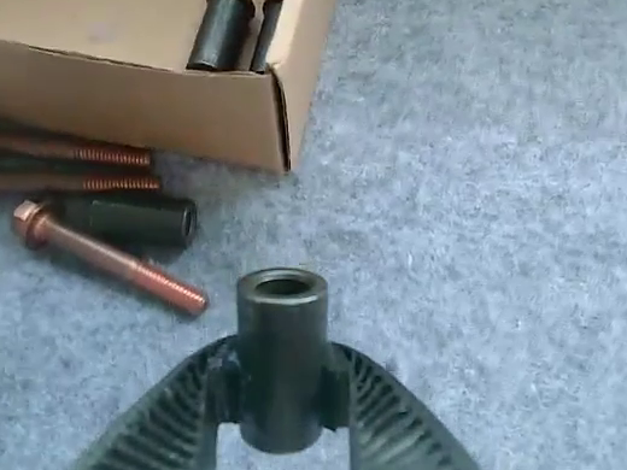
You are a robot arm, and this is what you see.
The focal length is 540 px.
i need the depth for the sleeve near [280, 322] ~107 millimetres
Figure out whether the point at [374, 339] or the point at [305, 7] is nearer the camera. the point at [305, 7]
How much distance separates the camera from the point at [41, 42]? ~255 millimetres
Give the depth of the point at [566, 150] relative to the camera. ~219 millimetres
Which of the point at [551, 416] and the point at [623, 160] is at the greater distance from the camera? the point at [623, 160]
The point at [439, 186] — depth? ~218 millimetres
